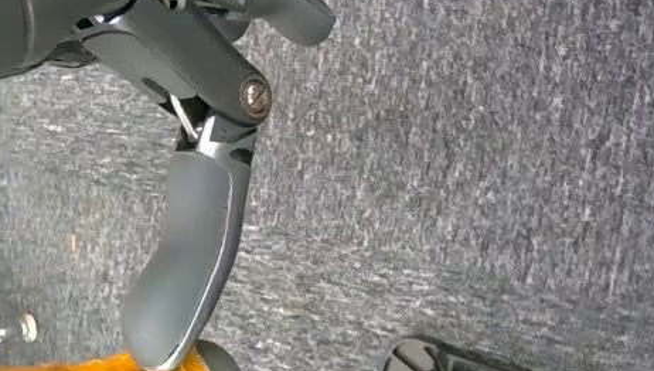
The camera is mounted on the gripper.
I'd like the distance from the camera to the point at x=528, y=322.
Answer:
~51.9 cm.
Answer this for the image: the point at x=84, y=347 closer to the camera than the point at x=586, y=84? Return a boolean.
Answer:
False
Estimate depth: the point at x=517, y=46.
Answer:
~51.8 cm.
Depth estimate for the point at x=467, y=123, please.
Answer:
~53.8 cm.
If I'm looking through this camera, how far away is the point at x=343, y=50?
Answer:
~59.0 cm.
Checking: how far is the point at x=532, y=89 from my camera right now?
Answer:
~51.4 cm.
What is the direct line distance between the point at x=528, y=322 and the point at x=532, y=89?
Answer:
~18.5 cm.
